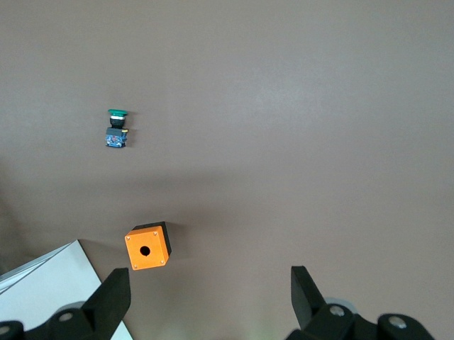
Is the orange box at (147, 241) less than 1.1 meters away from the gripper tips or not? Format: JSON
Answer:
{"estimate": true}
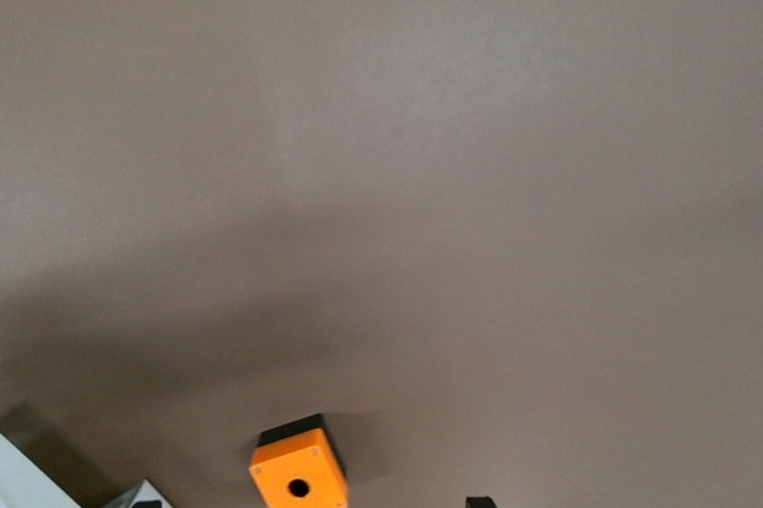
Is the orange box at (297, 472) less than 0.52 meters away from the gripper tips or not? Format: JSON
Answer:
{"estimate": true}
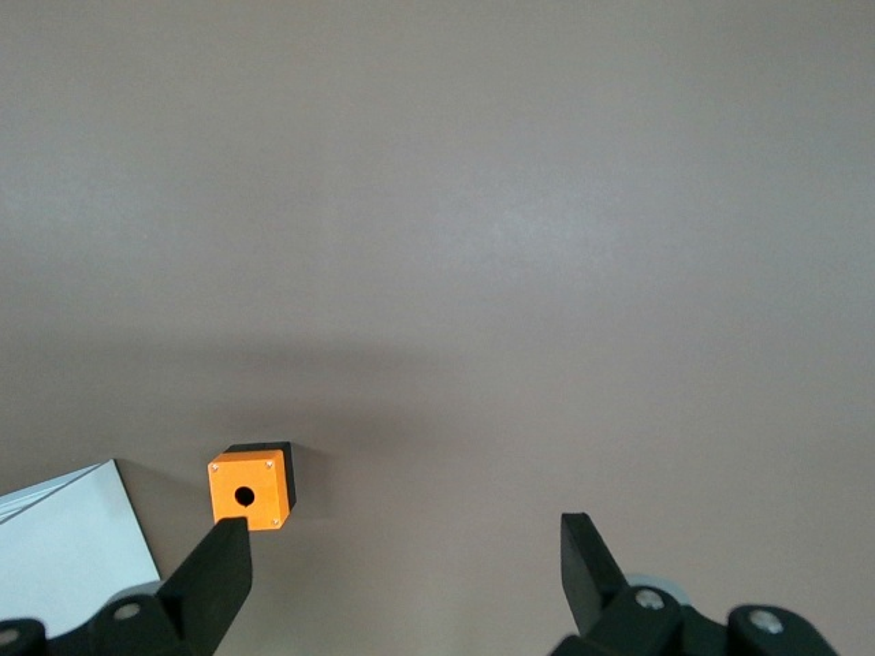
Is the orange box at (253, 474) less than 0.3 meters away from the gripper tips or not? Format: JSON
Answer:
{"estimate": false}
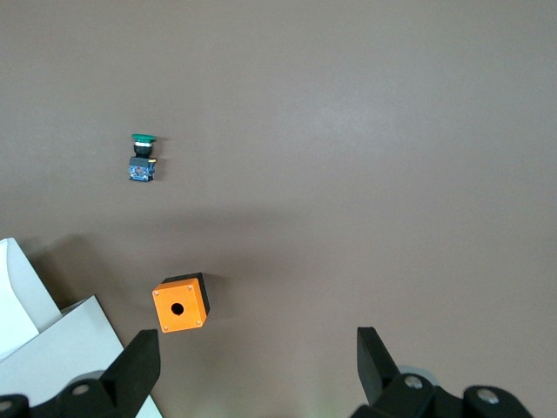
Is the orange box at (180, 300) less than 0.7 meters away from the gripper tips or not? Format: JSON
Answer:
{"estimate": true}
